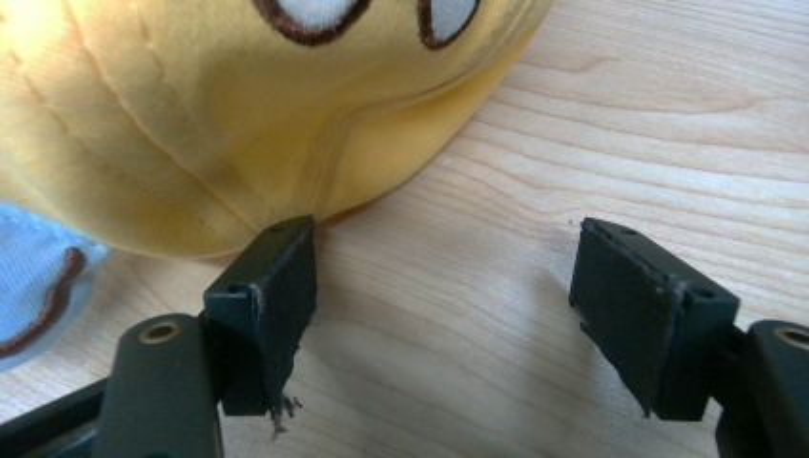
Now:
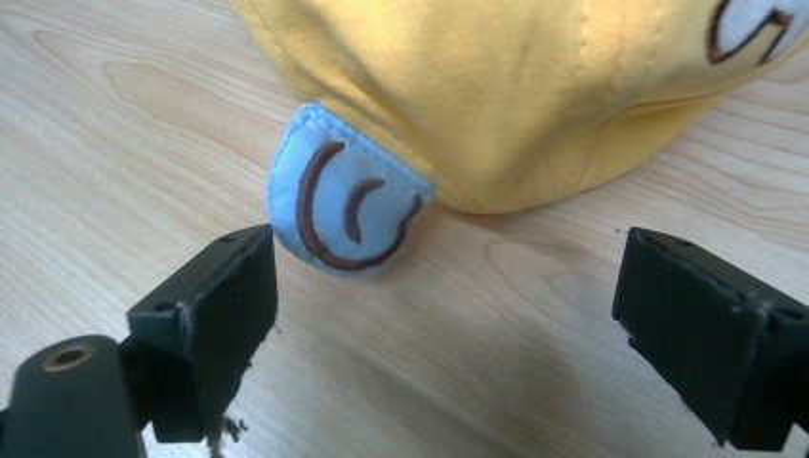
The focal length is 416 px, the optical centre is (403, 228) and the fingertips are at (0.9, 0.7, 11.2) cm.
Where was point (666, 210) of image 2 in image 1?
[446, 225]
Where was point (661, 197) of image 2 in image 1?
[440, 210]
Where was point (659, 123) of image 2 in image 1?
[420, 122]
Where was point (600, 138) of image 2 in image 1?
[333, 149]
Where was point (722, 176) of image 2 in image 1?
[508, 179]
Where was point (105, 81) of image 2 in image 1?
out of view
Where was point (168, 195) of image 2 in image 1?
out of view
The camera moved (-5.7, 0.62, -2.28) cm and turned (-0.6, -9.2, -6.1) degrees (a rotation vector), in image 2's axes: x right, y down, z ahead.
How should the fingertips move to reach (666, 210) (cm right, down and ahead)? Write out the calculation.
Same point in image 1: (446, 225)
Lens distortion: small
Without the rotation = (446, 225) rotated by (0.6, 9.2, 6.1) degrees = (515, 229)
Disparity in x = 515 - 666 = -151 px
Pixels from centre = 515 - 403 = 112 px
Depth = (focal length * move right - pixels from centre * move ahead) / disparity = (416 * (-5.7) - 112 * (-2.28)) / (-151) = (-2371.2 - (-255.36)) / (-151) = -2115.84 / (-151) = 14.0 cm
Right of the camera = (x - centre x) * depth / focal length = (666 - 403) * 14.0 / 416 = 8.9 cm
Down from the camera = (y - centre y) * depth / focal length = (210 - 228) * 14.0 / 416 = -0.6 cm
Offset = (right, down, depth) - fingertips = (8.9, -0.6, 14.0) - (0.9, 0.7, 11.2) = (8.0, -1.3, 2.8) cm
If I closed now, would that point be between the fingertips? no
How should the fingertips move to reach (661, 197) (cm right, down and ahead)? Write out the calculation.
Same point in image 1: (440, 210)
Lens distortion: small
Without the rotation = (440, 210) rotated by (0.6, 9.2, 6.1) degrees = (511, 213)
Disparity in x = 511 - 661 = -150 px
Pixels from centre = 511 - 403 = 108 px
Depth = (focal length * move right - pixels from centre * move ahead) / disparity = (416 * (-5.7) - 108 * (-2.28)) / (-150) = (-2371.2 - (-246.24)) / (-150) = -2124.96 / (-150) = 14.2 cm
Right of the camera = (x - centre x) * depth / focal length = (661 - 403) * 14.2 / 416 = 8.8 cm
Down from the camera = (y - centre y) * depth / focal length = (197 - 228) * 14.2 / 416 = -1.1 cm
Offset = (right, down, depth) - fingertips = (8.8, -1.1, 14.2) - (0.9, 0.7, 11.2) = (7.9, -1.8, 3.0) cm
If I closed now, would that point be between the fingertips? no
